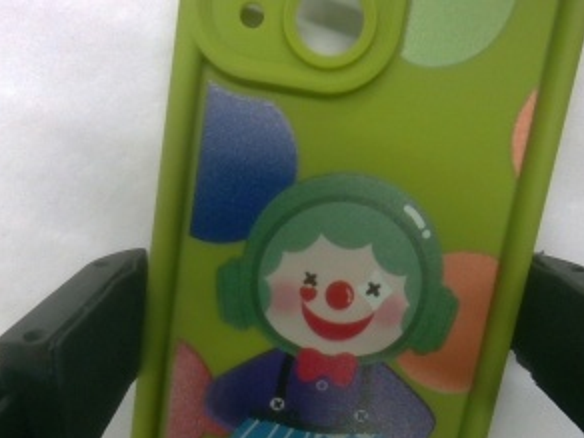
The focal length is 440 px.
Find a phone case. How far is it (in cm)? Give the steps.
Position in the image: (365, 127)
Opposite edges: (156, 218), (528, 257)
Size in the image = √((528 - 156)² + (257 - 218)²) = 374 px
Physical size ≈ 6.7 cm
Depth = focal length · physical size / size in the image = 440 · 6.7 / 374 = 7.9 cm
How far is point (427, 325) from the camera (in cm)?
9.2
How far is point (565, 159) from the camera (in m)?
0.098
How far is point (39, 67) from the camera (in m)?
0.095
